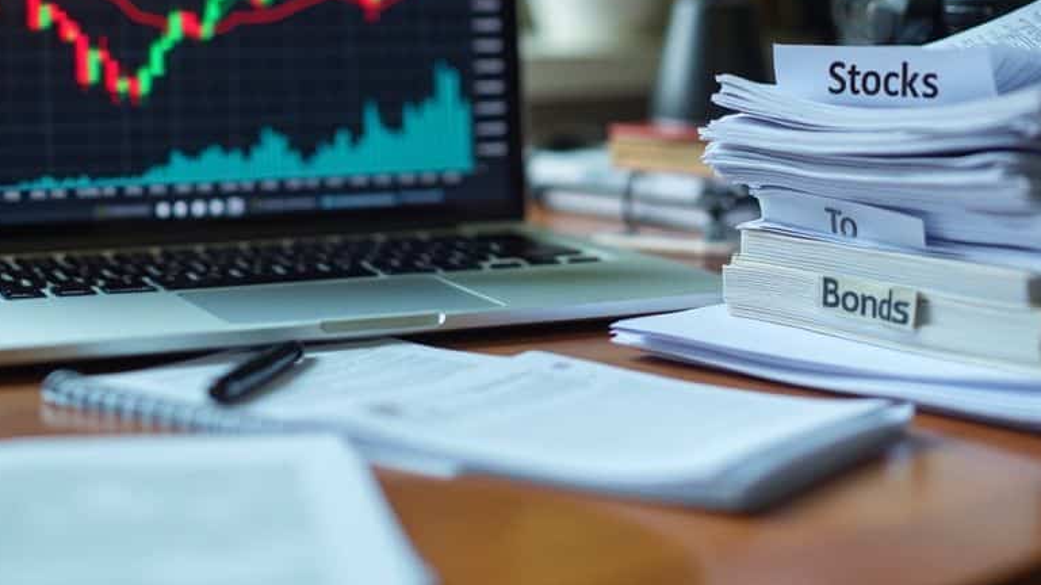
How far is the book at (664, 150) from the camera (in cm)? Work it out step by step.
Edges: (606, 144), (703, 152)
True size across the view ≈ 7.2 cm
Apparent size = sqrt((703 - 606)^2 + (152 - 144)^2) = 97 px
Focal length ≈ 1740 px
Depth = focal length * true size / apparent size = 1740 * 7.2 / 97 = 129.2 cm
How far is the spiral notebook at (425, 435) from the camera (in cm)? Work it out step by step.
Edges: (47, 375), (840, 473)
True size across the view ≈ 31.1 cm
Apparent size = sqrt((840 - 47)^2 + (473 - 375)^2) = 799 px
Depth = focal length * true size / apparent size = 1740 * 31.1 / 799 = 67.7 cm
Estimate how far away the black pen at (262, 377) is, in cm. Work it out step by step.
Edges: (213, 402), (303, 344)
True size across the view ≈ 4.5 cm
Apparent size = sqrt((303 - 213)^2 + (402 - 344)^2) = 107 px
Depth = focal length * true size / apparent size = 1740 * 4.5 / 107 = 73.2 cm
